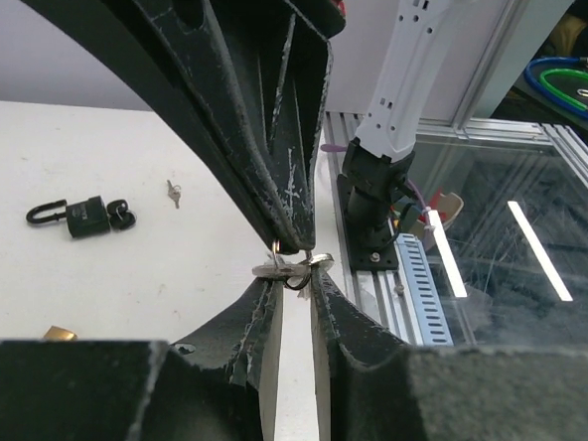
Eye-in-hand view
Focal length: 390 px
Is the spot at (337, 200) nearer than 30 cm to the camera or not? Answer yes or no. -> no
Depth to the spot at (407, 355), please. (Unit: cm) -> 3.3
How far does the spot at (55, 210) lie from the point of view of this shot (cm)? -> 55.4
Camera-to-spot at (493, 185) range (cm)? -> 71.5
